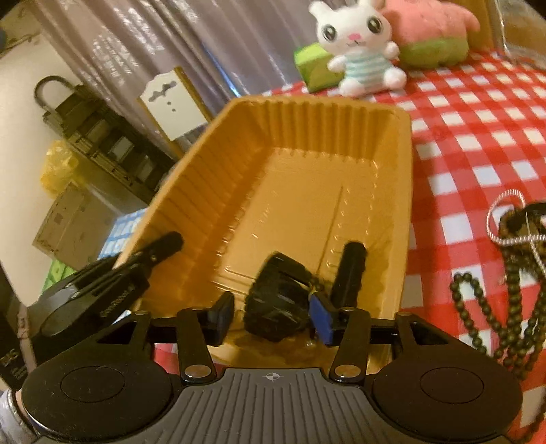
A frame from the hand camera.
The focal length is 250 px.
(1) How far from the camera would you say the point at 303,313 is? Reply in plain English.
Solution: Seen from the camera, the point at 303,313 lies at a depth of 6.7 inches.
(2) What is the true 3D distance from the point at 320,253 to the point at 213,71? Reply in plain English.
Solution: Measured point to point, the point at 320,253 and the point at 213,71 are 58.5 inches apart.
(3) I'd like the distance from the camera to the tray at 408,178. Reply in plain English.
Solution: The picture puts the tray at 408,178 at a depth of 7.0 inches.
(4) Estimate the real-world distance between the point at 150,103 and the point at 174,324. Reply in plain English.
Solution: The estimated distance from the point at 174,324 to the point at 150,103 is 61.9 inches.
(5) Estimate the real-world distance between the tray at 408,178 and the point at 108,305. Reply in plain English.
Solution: The estimated distance from the point at 108,305 to the tray at 408,178 is 9.1 inches.
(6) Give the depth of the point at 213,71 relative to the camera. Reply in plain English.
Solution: The z-distance from the camera to the point at 213,71 is 49.6 inches.
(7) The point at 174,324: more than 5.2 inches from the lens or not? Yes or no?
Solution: No.
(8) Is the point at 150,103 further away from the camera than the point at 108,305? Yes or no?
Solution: Yes.
